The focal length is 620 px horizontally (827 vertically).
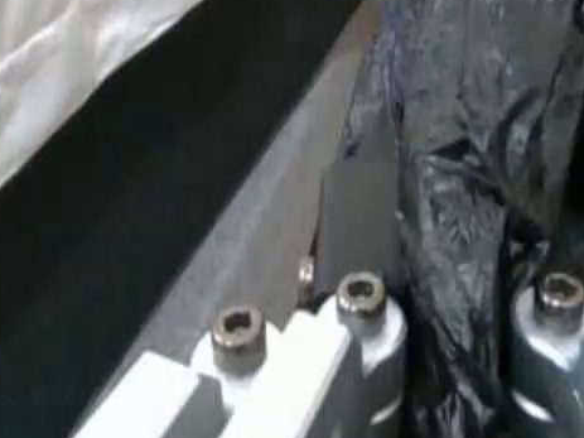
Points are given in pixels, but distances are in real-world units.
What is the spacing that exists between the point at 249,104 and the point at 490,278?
0.357m

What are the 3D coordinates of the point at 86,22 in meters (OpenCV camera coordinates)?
(-0.092, -0.067, 0.286)

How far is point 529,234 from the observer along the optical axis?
0.340 feet

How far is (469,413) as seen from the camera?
0.097 metres

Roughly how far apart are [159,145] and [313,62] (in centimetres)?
17.4

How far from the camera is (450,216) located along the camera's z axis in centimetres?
10.4

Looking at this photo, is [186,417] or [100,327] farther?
[100,327]

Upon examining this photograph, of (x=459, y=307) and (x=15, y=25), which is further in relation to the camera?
(x=15, y=25)

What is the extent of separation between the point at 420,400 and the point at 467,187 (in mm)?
29

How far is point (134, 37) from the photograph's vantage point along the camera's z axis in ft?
1.035

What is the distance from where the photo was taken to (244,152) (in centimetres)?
44.9

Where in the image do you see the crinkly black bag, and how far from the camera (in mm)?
(517, 13), 112 mm

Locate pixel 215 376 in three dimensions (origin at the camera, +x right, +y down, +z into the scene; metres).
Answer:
(-0.011, 0.017, 0.094)

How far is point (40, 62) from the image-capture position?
0.889 ft

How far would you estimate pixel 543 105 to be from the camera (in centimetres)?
10.7

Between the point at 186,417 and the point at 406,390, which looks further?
the point at 406,390

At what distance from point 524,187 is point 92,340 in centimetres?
30.4

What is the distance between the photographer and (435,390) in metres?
0.101
